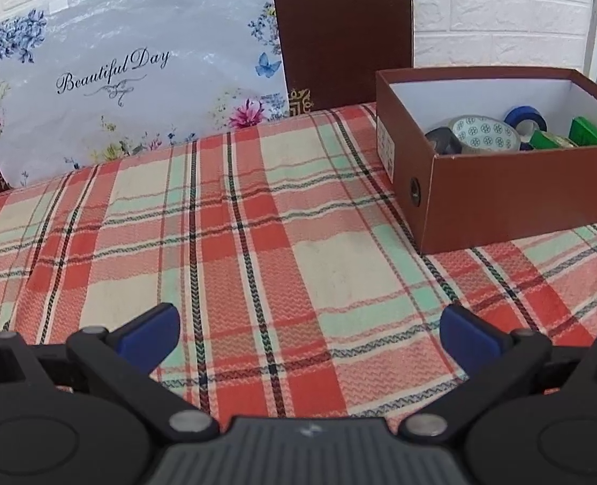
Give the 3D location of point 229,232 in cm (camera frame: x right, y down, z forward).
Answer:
(-6.7, -0.9, 38.5)

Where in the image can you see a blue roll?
[525, 117]

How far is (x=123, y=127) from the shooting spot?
52.2 centimetres

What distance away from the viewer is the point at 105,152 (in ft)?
1.767

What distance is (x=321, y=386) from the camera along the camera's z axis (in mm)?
259

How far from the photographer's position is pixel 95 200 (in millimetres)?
447

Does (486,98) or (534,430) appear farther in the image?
(486,98)

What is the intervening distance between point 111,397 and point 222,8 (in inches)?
20.31

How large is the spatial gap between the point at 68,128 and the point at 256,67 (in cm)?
29.0

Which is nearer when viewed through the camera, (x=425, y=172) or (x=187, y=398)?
(x=187, y=398)

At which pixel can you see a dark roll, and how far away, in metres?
(443, 140), 0.374 metres

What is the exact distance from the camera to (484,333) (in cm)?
10.4

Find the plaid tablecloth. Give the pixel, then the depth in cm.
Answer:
(265, 255), 35.9 cm

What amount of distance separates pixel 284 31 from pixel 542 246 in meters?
0.422

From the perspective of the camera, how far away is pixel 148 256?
370 mm

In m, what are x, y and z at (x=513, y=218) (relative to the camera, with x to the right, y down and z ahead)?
(0.192, -0.019, 0.322)

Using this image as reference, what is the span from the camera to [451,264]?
33.2 cm

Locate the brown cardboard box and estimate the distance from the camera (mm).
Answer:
(534, 195), 303 mm

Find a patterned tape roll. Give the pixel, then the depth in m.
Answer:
(483, 131), 0.431 m

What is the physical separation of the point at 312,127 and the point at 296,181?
123mm

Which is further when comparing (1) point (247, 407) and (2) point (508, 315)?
(2) point (508, 315)

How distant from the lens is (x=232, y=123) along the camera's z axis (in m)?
0.562
